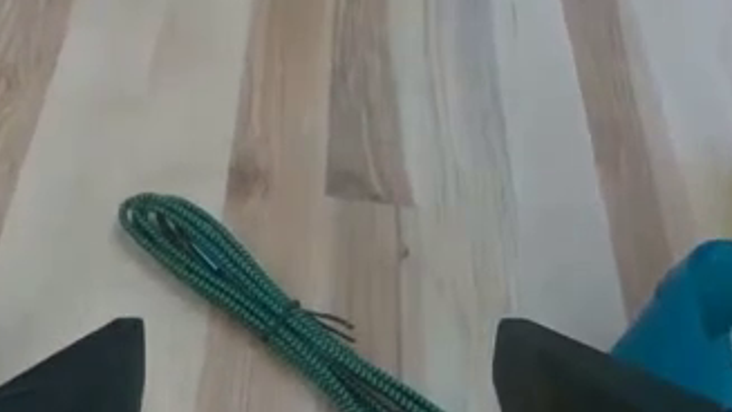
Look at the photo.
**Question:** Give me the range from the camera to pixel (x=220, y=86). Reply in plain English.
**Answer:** It's 13.5 inches away.

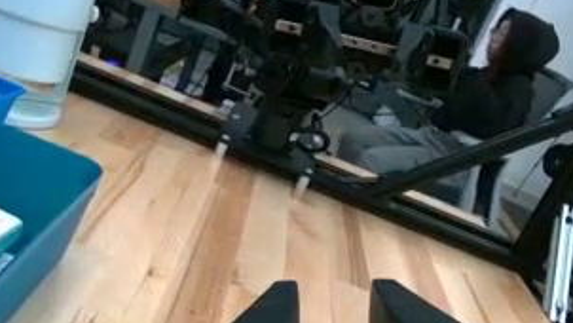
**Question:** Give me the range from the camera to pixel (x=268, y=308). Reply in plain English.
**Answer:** It's 3.6 inches away.

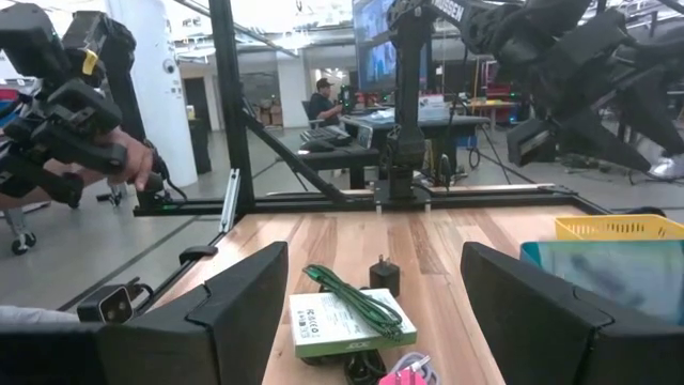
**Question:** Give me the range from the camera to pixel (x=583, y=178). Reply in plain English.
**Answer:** It's 146.6 inches away.

